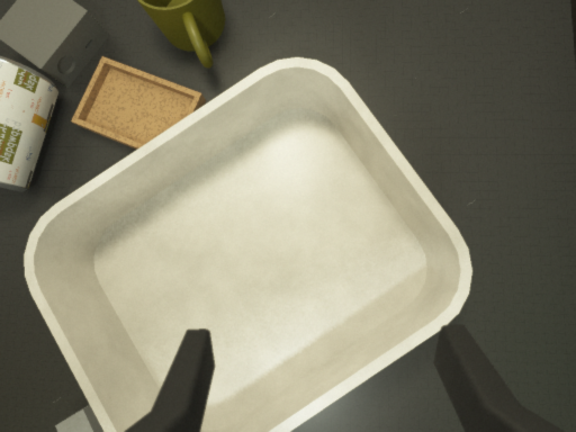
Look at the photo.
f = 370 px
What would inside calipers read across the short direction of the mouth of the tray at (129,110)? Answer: 0.062 m
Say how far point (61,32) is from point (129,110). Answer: 0.091 m
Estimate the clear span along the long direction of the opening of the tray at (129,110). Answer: 0.101 m
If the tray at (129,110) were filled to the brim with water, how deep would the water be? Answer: 0.011 m
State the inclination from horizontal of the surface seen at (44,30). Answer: 0 deg
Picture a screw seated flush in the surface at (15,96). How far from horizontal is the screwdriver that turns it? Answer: 37 deg
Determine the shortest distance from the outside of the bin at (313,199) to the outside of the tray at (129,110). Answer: 0.007 m
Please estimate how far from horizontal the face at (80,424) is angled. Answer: 0 deg
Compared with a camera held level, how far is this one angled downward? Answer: 82 deg
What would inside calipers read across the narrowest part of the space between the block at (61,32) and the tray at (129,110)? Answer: 0.022 m
